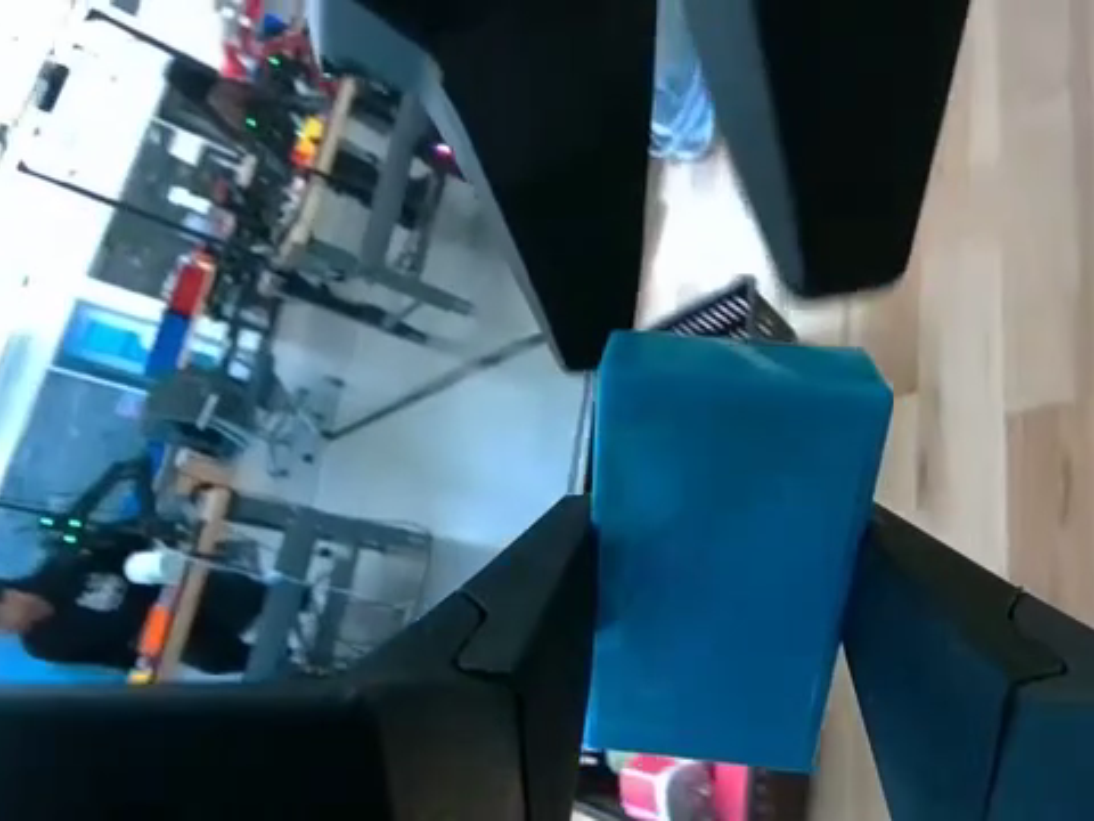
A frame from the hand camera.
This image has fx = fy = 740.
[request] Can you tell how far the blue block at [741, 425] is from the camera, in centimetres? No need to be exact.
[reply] ~8 centimetres.
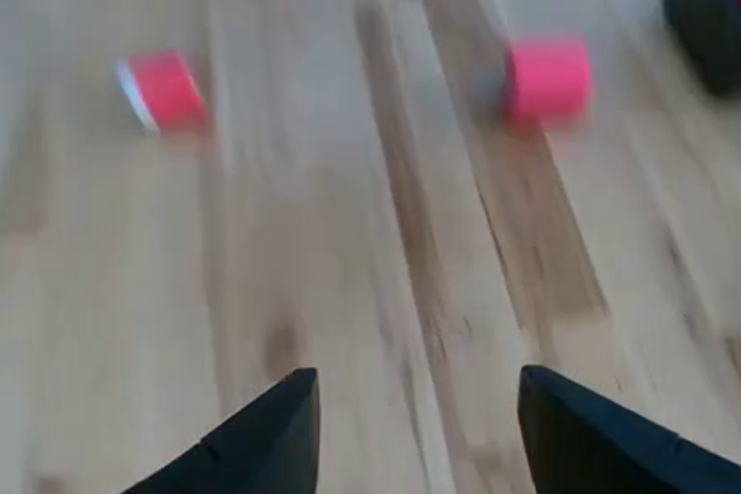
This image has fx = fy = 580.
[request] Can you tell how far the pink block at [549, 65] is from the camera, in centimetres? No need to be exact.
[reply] ~29 centimetres.
